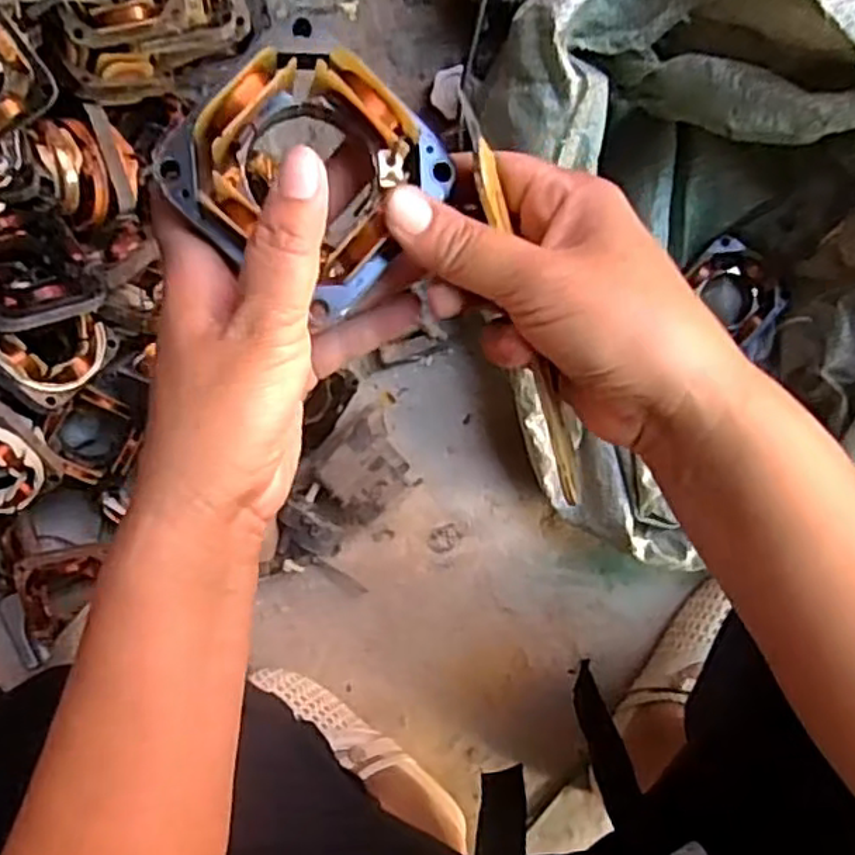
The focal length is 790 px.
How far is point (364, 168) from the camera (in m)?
0.265
